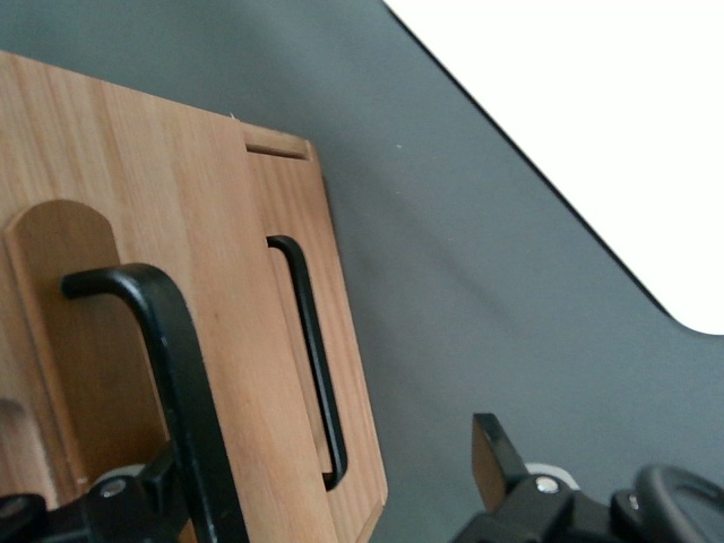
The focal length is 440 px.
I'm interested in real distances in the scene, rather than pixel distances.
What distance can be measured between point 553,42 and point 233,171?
0.806 ft

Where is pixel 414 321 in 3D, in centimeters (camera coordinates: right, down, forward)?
(4.2, 4.4, 38.5)

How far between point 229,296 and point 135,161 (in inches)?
2.74

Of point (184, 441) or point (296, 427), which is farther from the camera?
point (296, 427)

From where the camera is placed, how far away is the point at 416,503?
16.40 inches

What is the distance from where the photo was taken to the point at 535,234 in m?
0.337

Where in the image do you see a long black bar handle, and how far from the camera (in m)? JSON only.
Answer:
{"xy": [170, 351], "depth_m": 0.110}

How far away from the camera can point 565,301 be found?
338mm

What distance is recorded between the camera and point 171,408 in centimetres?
10.9

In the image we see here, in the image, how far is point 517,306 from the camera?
13.83 inches

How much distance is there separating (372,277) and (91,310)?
271 millimetres

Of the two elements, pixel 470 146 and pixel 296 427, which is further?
pixel 470 146

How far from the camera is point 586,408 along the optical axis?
346 mm

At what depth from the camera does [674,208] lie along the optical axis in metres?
0.300

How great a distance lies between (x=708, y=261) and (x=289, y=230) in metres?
0.296

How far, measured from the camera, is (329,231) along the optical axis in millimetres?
388

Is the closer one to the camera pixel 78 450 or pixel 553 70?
pixel 78 450

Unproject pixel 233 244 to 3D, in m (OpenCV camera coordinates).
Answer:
(-0.065, -0.013, 0.213)
